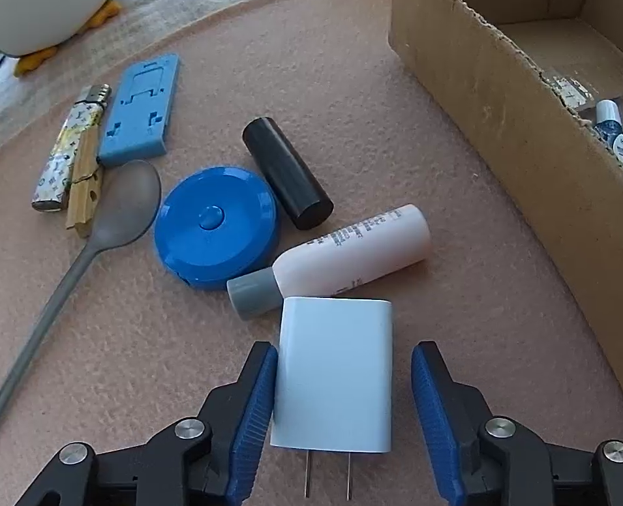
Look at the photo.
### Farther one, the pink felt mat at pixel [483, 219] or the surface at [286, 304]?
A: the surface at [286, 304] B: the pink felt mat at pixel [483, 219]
B

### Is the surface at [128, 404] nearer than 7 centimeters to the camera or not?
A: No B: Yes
A

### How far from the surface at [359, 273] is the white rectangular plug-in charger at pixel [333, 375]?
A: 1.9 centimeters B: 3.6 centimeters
B

